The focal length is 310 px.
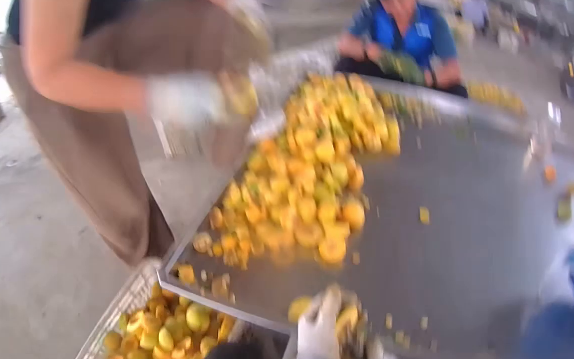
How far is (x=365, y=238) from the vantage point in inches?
26.91

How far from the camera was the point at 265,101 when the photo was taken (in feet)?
6.129

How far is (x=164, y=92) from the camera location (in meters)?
0.461

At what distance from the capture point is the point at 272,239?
680 millimetres

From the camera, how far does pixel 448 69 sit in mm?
1276

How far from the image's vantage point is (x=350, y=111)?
97.6cm

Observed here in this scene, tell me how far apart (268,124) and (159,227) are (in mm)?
507

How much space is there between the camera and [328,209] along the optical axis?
0.702m

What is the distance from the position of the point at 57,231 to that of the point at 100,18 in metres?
1.168

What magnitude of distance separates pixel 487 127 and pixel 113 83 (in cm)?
134.9

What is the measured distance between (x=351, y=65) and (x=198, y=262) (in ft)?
3.546

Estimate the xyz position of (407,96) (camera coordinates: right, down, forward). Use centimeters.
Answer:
(51.6, -36.9, 122.5)

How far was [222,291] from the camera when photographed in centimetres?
59.8

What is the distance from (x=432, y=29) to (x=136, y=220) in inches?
60.18

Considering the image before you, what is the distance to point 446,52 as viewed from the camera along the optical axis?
1.284 meters

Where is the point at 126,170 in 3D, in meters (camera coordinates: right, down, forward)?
(-0.404, -0.032, 0.705)

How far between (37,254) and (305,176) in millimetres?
1382

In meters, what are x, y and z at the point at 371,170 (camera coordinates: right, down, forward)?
(0.241, -0.029, 0.862)
